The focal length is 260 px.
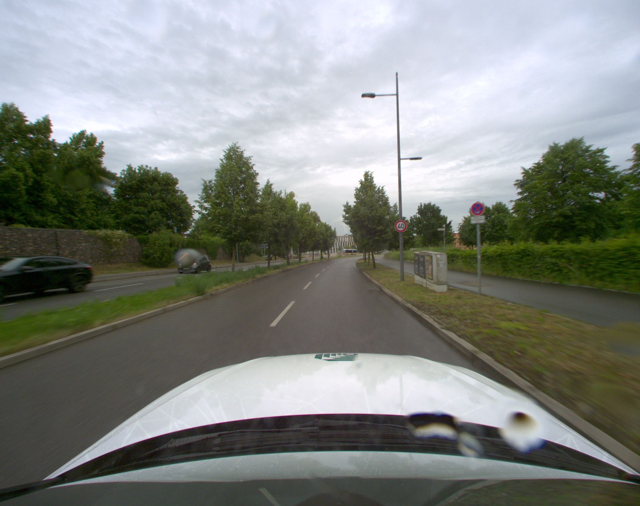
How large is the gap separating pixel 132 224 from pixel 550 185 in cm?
4078

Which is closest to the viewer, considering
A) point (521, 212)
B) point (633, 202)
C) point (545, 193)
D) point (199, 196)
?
point (199, 196)

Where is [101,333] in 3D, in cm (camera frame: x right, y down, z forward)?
(-432, 158, 550)

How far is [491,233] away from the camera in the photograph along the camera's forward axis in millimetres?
41356

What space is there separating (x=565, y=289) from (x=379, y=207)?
582 inches

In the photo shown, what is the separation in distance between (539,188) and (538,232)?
15.0 ft

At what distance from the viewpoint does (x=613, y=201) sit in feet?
67.1

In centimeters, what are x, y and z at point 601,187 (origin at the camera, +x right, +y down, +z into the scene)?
(2198, -502, 1956)

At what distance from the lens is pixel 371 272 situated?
20.1m

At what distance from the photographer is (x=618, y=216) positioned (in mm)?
19791

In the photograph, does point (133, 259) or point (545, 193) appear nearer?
point (545, 193)

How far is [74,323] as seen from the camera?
18.2 feet

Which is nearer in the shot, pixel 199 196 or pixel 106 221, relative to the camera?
pixel 199 196

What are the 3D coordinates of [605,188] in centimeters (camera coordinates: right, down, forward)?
(2206, -492, 1937)

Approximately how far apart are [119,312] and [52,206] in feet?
88.4

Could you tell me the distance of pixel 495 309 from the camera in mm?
5915

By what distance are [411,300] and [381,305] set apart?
0.89 m

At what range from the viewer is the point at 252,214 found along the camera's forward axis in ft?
52.8

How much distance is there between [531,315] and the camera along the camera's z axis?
522cm

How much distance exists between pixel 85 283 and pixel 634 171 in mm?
33445

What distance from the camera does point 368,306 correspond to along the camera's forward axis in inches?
296

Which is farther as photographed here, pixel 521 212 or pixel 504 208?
pixel 504 208

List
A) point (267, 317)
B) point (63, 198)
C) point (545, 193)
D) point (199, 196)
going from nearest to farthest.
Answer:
point (267, 317)
point (199, 196)
point (545, 193)
point (63, 198)
